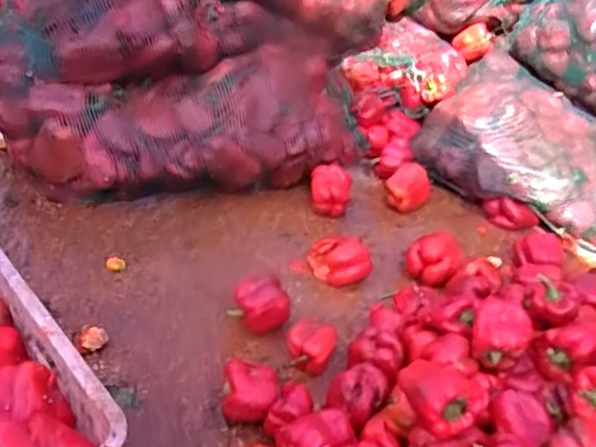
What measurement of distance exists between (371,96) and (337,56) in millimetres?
149

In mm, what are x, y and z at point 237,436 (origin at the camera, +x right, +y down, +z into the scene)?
(-90, 314, 945)

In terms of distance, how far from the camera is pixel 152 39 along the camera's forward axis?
1.27 m

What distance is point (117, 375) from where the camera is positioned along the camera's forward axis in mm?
1002

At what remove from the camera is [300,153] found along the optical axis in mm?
1444

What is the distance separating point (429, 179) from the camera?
1.57 m

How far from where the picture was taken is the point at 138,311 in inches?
43.15

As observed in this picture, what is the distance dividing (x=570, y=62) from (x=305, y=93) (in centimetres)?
62.3

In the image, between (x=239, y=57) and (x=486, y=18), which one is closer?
(x=239, y=57)

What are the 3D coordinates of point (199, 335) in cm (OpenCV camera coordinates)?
(-16.5, 18.8, 106.9)

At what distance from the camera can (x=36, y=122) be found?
4.090ft

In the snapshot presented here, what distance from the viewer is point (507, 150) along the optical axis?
144.6 cm

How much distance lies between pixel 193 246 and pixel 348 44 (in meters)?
0.76

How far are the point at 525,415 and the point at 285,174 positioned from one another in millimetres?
769

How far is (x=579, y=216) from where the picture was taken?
1.43 m

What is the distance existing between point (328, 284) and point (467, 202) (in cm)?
48.2

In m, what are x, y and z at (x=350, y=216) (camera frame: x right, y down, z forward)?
(0.112, -0.016, 1.415)

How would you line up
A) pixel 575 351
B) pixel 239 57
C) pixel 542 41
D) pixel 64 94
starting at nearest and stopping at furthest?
pixel 575 351 → pixel 64 94 → pixel 239 57 → pixel 542 41

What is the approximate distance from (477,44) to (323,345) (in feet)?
3.53

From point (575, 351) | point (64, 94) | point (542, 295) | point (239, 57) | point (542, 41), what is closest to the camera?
point (575, 351)

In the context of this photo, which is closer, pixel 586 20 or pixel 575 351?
pixel 575 351

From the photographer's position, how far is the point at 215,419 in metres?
0.94

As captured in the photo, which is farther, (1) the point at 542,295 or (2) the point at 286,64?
(2) the point at 286,64
